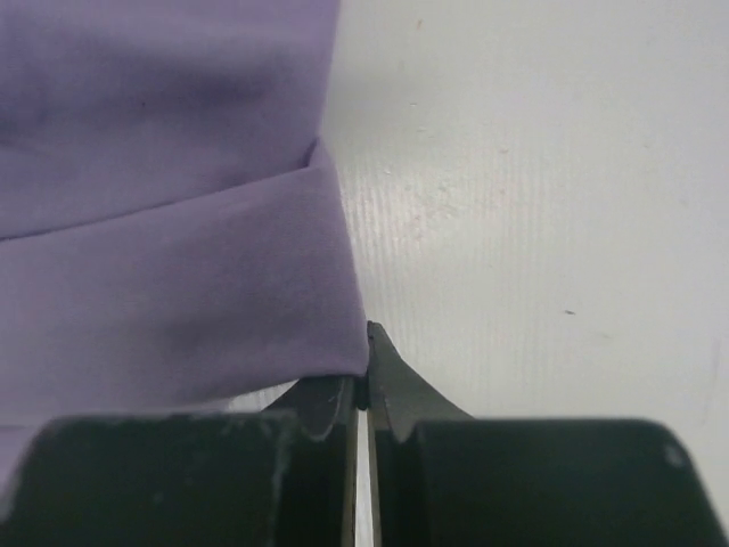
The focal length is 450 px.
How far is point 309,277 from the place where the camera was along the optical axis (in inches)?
6.20

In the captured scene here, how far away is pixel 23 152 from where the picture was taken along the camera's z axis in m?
0.15

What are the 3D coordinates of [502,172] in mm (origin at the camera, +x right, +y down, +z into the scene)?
(57, -44, 191)

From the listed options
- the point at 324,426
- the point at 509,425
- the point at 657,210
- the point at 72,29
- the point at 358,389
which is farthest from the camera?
the point at 657,210

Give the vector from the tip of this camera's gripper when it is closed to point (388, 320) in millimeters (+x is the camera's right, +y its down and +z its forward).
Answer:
(10, 2, 43)

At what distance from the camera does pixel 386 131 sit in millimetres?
179

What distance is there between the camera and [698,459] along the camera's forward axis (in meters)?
0.24

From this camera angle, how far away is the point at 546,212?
0.647 feet

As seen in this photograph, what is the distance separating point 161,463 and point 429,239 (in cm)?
16.6

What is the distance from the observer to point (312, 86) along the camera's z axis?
164 mm

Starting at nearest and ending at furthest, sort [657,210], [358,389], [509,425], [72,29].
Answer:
[509,425]
[358,389]
[72,29]
[657,210]

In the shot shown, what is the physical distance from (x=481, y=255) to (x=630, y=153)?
0.08 metres

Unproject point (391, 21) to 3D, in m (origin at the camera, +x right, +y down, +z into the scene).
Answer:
(0.008, -0.100, 0.173)

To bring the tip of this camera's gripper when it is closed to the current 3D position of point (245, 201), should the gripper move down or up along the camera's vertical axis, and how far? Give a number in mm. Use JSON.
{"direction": "up", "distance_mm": 44}

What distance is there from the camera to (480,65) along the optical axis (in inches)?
7.18

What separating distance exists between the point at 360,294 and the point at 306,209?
0.126ft

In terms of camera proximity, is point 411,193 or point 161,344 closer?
point 161,344

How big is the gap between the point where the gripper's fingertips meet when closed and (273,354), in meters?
0.04

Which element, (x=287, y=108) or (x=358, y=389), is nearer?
(x=358, y=389)

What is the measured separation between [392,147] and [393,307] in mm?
66

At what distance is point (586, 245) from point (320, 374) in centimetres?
15.6

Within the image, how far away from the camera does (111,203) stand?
159 millimetres

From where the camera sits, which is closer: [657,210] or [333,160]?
[333,160]

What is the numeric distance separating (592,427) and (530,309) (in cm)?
18.0

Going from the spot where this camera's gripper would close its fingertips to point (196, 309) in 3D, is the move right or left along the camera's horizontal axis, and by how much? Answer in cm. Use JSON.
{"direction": "left", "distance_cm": 6.2}

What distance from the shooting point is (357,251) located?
18.4 centimetres

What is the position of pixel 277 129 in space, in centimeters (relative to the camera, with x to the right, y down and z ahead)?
(-3.4, -5.4, 16.4)
